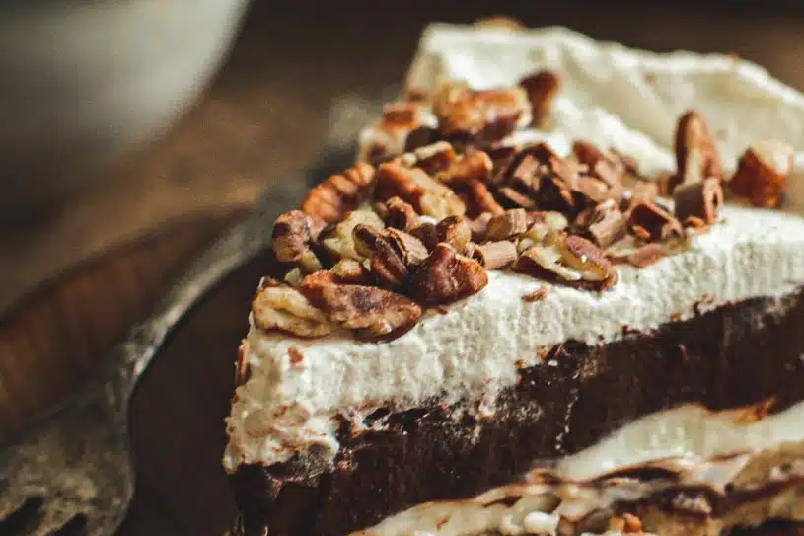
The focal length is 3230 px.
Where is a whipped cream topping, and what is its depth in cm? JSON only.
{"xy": [715, 266], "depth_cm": 44.8}
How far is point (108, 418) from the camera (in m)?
0.455
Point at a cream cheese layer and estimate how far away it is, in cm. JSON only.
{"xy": [661, 450], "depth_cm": 45.7}
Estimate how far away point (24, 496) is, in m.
0.439
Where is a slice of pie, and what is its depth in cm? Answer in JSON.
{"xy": [599, 321], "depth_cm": 44.2}
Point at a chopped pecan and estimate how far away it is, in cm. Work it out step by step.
Pixel: (361, 306)
Edge pixels: (300, 286), (414, 324)
Size in the image = √((414 - 300)² + (324 - 286)²) = 120 px
True size ≈ 1.6 cm
Depth = focal length · true size / size in the image = 3230 · 1.6 / 120 = 43.1 cm
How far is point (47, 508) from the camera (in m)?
0.438
